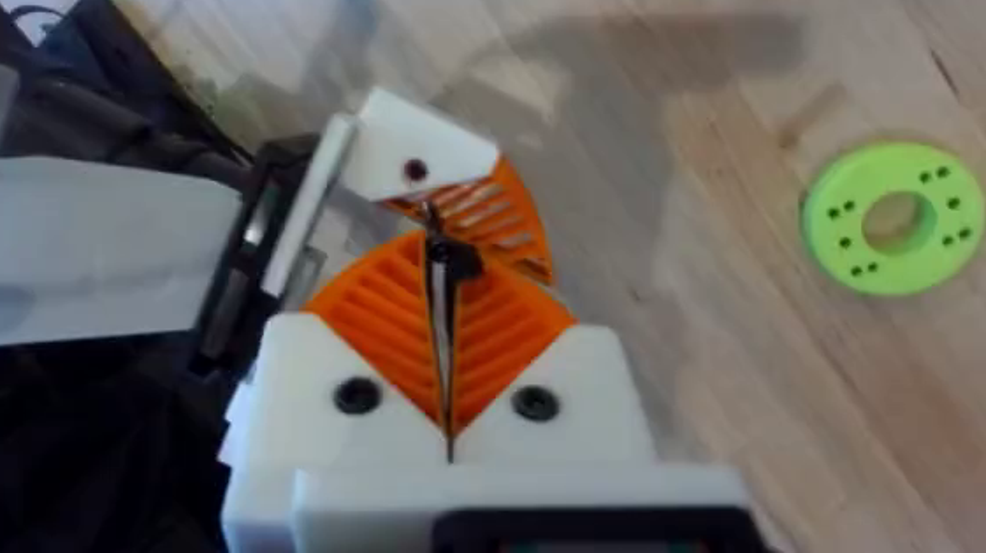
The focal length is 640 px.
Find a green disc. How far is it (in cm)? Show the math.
Position in the image: (900, 264)
Endpoints: (892, 143), (892, 294)
Size in the image = 294 − 143 = 151 px
Real size ≈ 8.9 cm
Depth = focal length × real size ÷ size in the image = 640 × 8.9 ÷ 151 = 37.7 cm
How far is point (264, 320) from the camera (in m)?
0.252
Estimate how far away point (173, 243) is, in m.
0.224
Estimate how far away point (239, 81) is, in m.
0.433
